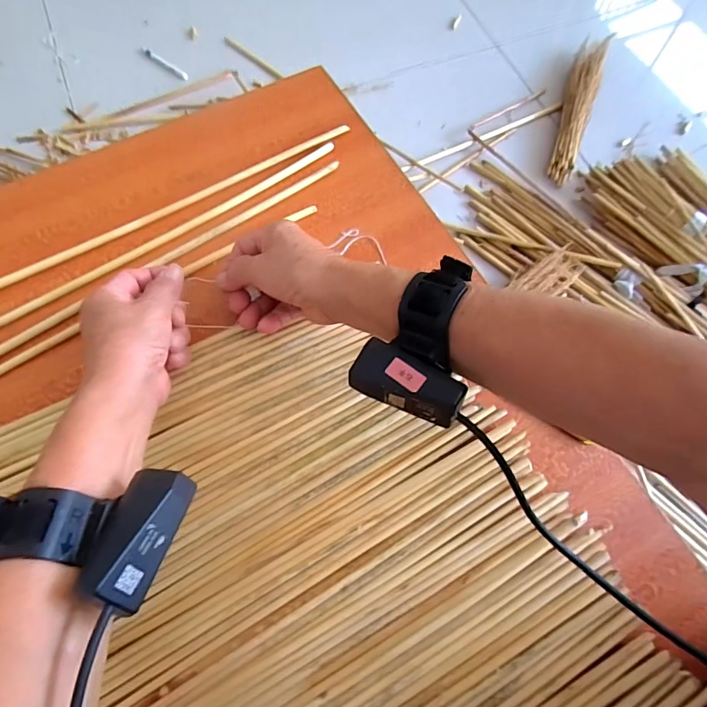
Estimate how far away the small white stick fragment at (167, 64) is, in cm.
85.7
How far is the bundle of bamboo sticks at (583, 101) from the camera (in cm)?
80.4
